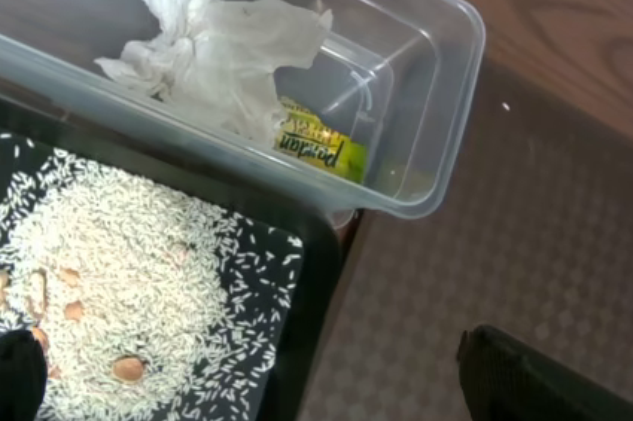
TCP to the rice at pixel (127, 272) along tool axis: 18.1 cm
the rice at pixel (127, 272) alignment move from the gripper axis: left 7.6 cm / down 11.4 cm
